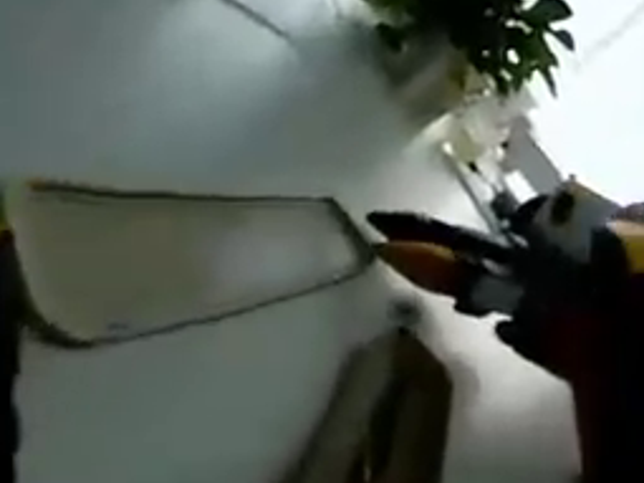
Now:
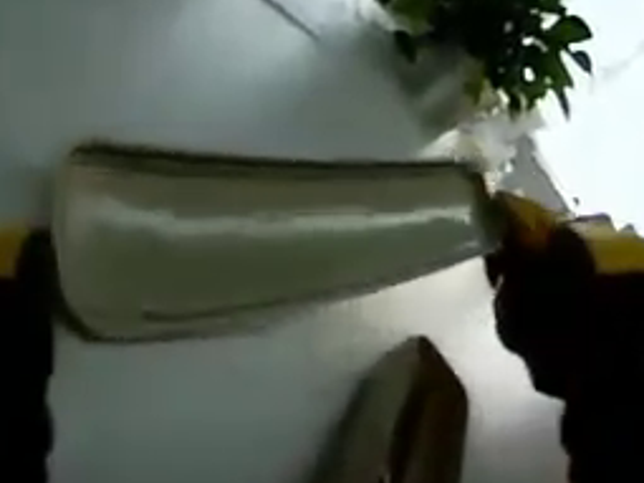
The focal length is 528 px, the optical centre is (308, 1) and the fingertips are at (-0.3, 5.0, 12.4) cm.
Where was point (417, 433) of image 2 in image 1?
[399, 422]
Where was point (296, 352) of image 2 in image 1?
[272, 342]
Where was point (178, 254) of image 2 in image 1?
[149, 261]
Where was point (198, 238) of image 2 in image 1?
[170, 246]
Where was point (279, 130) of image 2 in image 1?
[257, 136]
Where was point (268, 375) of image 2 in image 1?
[242, 367]
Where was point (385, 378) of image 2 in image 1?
[364, 368]
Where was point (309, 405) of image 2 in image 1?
[285, 396]
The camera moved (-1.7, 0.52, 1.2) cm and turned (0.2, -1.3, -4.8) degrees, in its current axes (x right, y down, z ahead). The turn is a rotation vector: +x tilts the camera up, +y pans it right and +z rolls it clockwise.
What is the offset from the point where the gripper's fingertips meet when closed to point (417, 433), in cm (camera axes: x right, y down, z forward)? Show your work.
In image 1: (399, 422)
Lens distortion: too large to triangulate
Depth by eye ~ 15.0 cm
Right of the camera ~ 4.2 cm
Down from the camera ~ 16.7 cm
From the fingertips = (right, down, depth) - fingertips = (4.2, 16.7, 15.0) - (-0.3, 5.0, 12.4) = (4.5, 11.7, 2.6) cm
Between the fingers? no
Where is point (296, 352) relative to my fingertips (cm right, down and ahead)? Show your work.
In image 1: (272, 342)
Lens distortion: too large to triangulate
Depth by eye ~ 17.0 cm
Right of the camera ~ -0.4 cm
Down from the camera ~ 13.5 cm
From the fingertips = (right, down, depth) - fingertips = (-0.4, 13.5, 17.0) - (-0.3, 5.0, 12.4) = (-0.1, 8.5, 4.6) cm
Between the fingers? no
